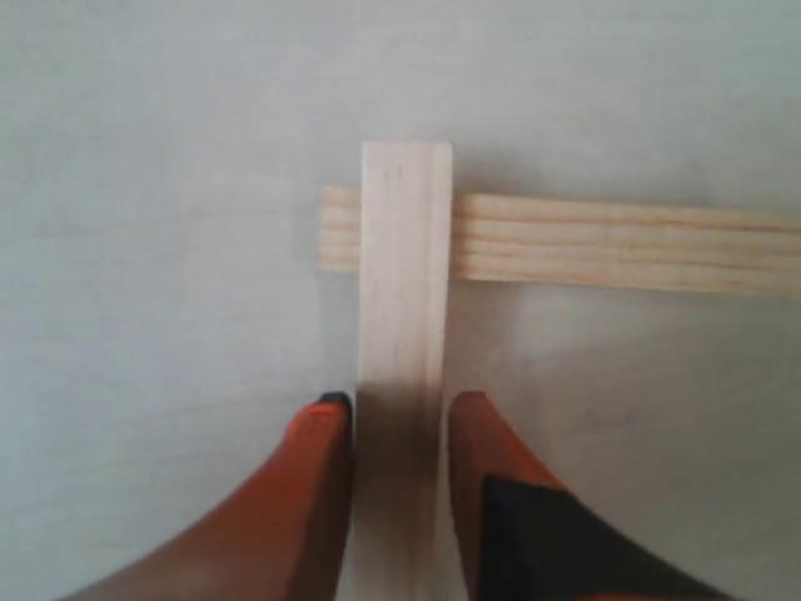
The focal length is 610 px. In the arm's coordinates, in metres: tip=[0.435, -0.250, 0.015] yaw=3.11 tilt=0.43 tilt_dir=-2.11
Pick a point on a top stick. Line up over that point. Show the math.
Top stick: pixel (406, 276)
Spot straight below the gripper: (406, 436)
Offset right in the picture ≈ -0.003 m
Offset up in the picture ≈ 0.031 m
Picture right, in the arm's axes = (cos(yaw), sin(yaw)) = (cos(3.11), sin(3.11)) = (-1.000, 0.032)
Picture up, in the arm's axes = (-sin(yaw), cos(yaw)) = (-0.032, -1.000)
Move = offset right × picture right + offset up × picture up = -0.003 × (-1.000, 0.032) + 0.031 × (-0.032, -1.000) = (0.002, -0.031) m
New position = tip + move = (0.435, -0.250) + (0.002, -0.031) = (0.437, -0.281) m
Length of the move = √(0.002² + (-0.031)²) = 0.031 m
Lined up before the move (within 0.02 m)? 0.031 ≥ 0.02, so no
